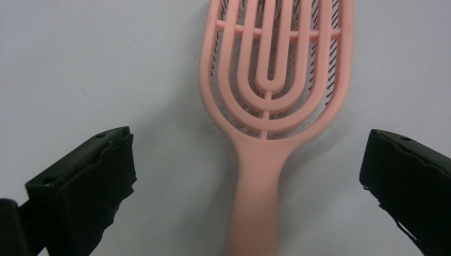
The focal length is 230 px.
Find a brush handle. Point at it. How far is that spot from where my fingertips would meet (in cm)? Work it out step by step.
Where the fingertips would meet: pixel (245, 143), depth: about 11.4 cm
Brush handle: pixel (252, 229), depth: about 10.4 cm
Forward = object depth - fingertip depth = 10.4 - 11.4 = -1.0 cm
Right of the fingertips: about 0.3 cm
Down from the fingertips: about 3.8 cm
Distance = sqrt(forward^2 + right^2 + down^2) = sqrt((-1.0)^2 + 0.3^2 + 3.8^2) = 3.9 cm
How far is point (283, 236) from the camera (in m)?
0.13
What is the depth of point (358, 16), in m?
0.15
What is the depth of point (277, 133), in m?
0.12
